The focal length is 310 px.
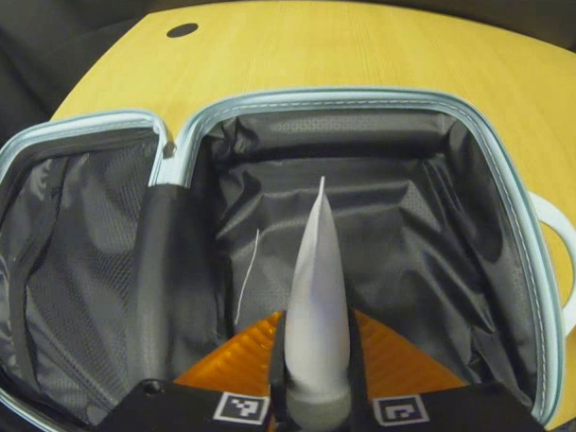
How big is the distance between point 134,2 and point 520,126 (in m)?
0.73

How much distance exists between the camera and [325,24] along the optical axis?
386mm

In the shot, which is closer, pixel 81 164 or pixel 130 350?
pixel 130 350

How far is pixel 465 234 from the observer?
197 mm

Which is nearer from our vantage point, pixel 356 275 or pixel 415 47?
pixel 356 275

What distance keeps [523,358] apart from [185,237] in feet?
0.75

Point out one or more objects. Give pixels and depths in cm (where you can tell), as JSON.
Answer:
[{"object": "white tube", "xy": [314, 312]}, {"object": "open suitcase", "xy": [372, 105], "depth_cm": 20.0}]

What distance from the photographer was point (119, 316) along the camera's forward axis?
18.2cm

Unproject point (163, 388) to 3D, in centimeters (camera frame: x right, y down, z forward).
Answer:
(-3.9, 5.8, 7.0)

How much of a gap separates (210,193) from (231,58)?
25.9cm

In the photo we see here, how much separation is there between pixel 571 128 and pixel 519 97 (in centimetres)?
10.2

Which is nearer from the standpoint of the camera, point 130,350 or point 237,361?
point 237,361

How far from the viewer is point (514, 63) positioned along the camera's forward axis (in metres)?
0.34

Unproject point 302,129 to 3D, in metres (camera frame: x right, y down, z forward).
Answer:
(0.010, -0.073, 0.216)

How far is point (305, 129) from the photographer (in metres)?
0.21

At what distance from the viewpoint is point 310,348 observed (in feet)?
0.31

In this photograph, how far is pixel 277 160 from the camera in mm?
240

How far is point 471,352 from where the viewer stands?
0.17 m
